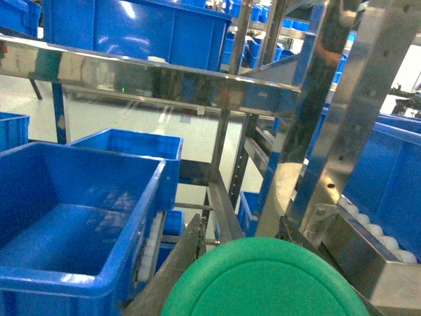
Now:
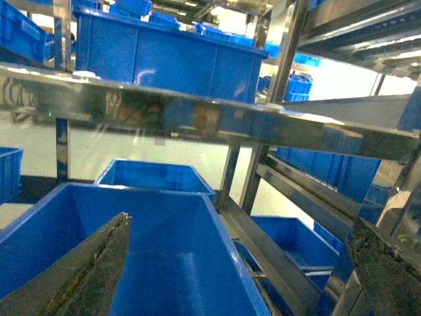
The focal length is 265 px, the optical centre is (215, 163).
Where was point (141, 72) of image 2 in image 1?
[101, 39]
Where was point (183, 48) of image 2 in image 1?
[140, 13]
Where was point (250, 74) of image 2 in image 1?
[211, 38]
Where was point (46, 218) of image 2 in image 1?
[4, 169]
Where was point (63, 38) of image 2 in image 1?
hidden
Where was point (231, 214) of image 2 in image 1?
[218, 187]
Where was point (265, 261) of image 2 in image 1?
[228, 230]
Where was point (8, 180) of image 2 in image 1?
[14, 142]
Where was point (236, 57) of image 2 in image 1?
[195, 21]
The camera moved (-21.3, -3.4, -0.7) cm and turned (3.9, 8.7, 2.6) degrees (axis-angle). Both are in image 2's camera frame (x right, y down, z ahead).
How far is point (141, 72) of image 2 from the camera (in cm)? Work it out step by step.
Same point in image 1: (101, 39)
Lens distortion: small
Corrected for the turn = (101, 39) rotated by (-3.9, -8.7, -2.6) degrees = (48, 58)
Parallax in x = 48 − 141 = -93 px
Pixels from centre = 48 − 215 = -167 px
Depth = (focal length × move right − pixels from centre × move ahead) / parallax = (265 × (-21.3) − (-167) × (-0.7)) / (-93) = (-5644.5 − 116.9) / (-93) = -5761.4 / (-93) = 62.0 cm
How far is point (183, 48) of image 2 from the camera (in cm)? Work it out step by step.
Same point in image 1: (140, 13)
Lens distortion: small
Corrected for the turn = (140, 13) rotated by (-3.9, -8.7, -2.6) degrees = (91, 33)
Parallax in x = 91 − 183 = -92 px
Pixels from centre = 91 − 215 = -124 px
Depth = (focal length × move right − pixels from centre × move ahead) / parallax = (265 × (-21.3) − (-124) × (-0.7)) / (-92) = (-5644.5 − 86.8) / (-92) = -5731.3 / (-92) = 62.3 cm
